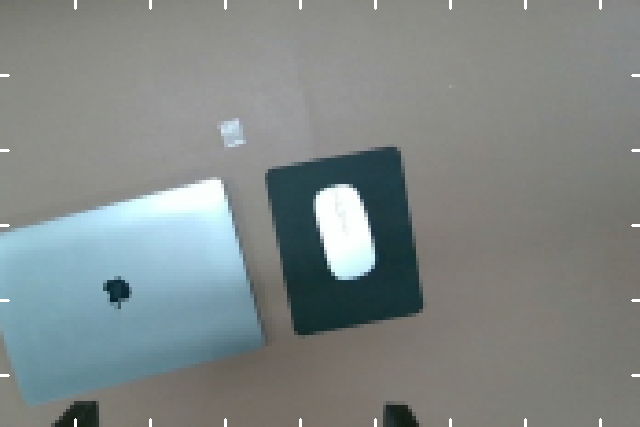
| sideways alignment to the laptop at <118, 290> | left 17.2 cm |
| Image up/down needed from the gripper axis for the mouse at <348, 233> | up |
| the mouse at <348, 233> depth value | 57.8 cm |
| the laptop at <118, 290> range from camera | 56.9 cm |
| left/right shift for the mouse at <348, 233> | right 9.9 cm |
